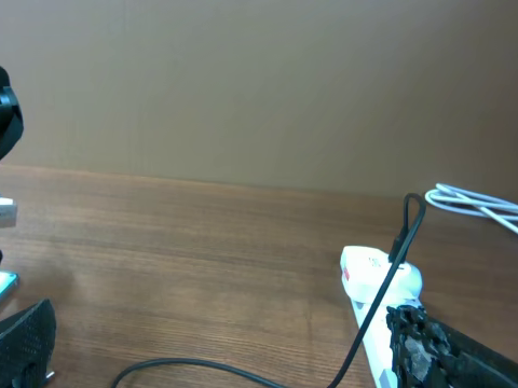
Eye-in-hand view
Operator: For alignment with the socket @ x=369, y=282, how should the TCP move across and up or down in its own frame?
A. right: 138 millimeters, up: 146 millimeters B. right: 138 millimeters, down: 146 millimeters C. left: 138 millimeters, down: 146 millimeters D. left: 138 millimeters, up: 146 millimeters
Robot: B
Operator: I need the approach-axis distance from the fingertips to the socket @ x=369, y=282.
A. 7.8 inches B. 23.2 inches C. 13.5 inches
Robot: A
